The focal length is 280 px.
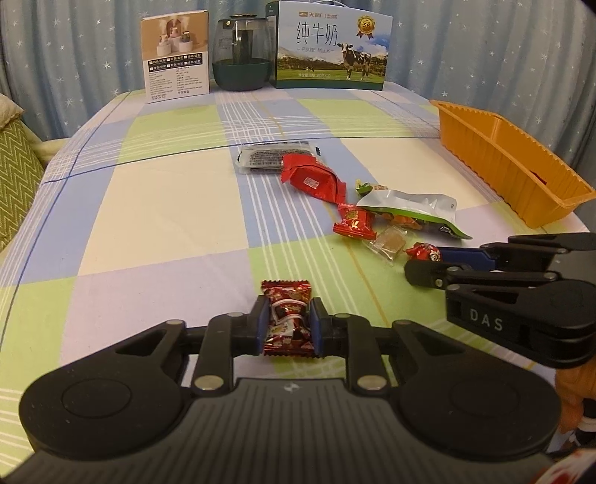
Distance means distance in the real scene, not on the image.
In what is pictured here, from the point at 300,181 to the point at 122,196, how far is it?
18.2 cm

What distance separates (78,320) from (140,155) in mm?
229

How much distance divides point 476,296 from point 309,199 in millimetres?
179

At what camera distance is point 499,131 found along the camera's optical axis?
40.2 cm

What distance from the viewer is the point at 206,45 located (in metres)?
0.429

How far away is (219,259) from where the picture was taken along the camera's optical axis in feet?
0.654

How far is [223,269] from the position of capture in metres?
0.193

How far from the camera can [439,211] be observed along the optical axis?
0.784ft

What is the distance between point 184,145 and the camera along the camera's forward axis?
32.5 cm

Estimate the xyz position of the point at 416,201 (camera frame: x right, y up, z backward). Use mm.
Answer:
(113, 32, -233)

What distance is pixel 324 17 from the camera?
1.462ft

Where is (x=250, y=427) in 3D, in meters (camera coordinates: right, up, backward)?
(-0.008, -0.039, -0.046)

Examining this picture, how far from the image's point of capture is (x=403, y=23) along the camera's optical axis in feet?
2.015

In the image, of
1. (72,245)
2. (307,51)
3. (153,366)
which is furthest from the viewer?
(307,51)

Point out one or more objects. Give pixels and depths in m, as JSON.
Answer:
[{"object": "white box", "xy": [175, 80], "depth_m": 0.455}]

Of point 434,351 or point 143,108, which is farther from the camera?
point 143,108

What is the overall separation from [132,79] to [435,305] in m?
1.044

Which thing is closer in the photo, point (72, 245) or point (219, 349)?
point (219, 349)
